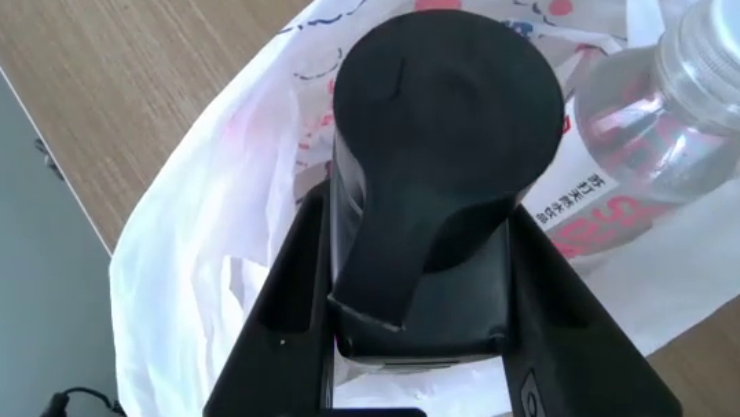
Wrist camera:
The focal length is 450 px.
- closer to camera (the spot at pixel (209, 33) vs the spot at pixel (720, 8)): The spot at pixel (720, 8)
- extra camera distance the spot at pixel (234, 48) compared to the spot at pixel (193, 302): 6 cm
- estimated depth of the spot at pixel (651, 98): 13 cm
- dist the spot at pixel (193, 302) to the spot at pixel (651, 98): 19 cm
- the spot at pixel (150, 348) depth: 17 cm
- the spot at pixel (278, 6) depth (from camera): 28 cm
